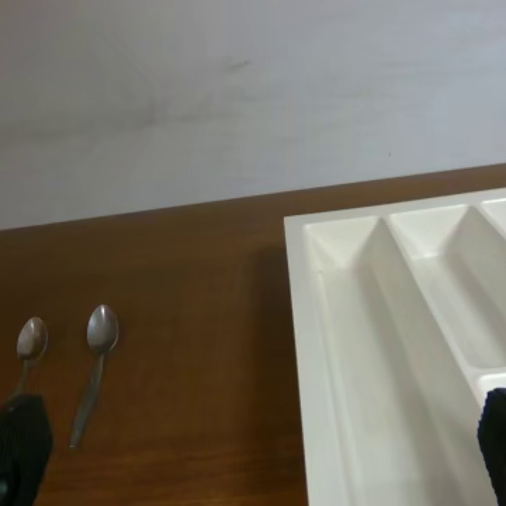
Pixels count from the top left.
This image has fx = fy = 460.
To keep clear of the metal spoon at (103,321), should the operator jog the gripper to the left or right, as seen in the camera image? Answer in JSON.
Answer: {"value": "right"}
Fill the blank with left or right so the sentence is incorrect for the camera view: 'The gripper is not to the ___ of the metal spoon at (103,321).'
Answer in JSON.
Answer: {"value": "right"}
